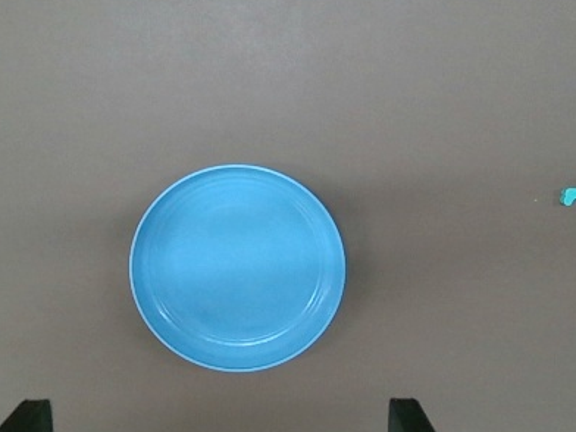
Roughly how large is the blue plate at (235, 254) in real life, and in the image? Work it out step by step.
Actual size ≈ 19.7 cm
Edge pixels: (130, 268), (344, 268)
Apparent size = 344 − 130 = 214 px
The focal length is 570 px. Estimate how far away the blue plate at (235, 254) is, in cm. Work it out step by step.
Distance from the camera = focal length × actual size / apparent size = 570 × 19.7 / 214 = 52.5 cm
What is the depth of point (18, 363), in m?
0.56
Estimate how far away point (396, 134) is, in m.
0.53
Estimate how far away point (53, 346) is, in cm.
55.9
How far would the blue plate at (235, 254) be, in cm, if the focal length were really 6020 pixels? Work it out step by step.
Distance from the camera = focal length × actual size / apparent size = 6020 × 19.7 / 214 = 554.2 cm
